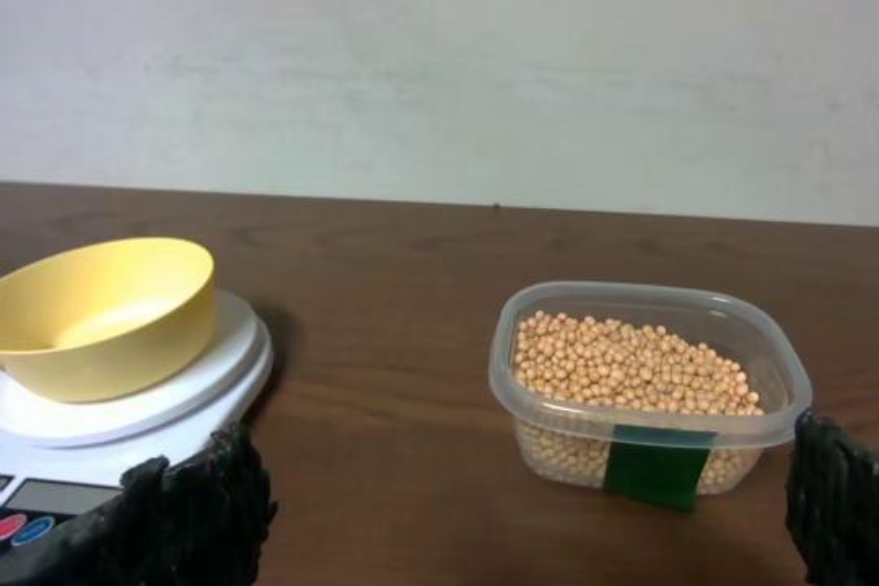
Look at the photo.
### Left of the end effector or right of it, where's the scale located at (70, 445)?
left

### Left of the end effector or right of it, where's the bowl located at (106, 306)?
left

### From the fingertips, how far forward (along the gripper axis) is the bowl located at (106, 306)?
22.5 cm

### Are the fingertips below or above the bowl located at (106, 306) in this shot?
below

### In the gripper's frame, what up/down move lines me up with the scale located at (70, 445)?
down 11.5 cm

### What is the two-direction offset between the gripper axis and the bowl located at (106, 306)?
left 26.2 cm / down 7.7 cm

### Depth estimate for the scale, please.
27.2 cm

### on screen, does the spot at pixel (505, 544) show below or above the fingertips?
below

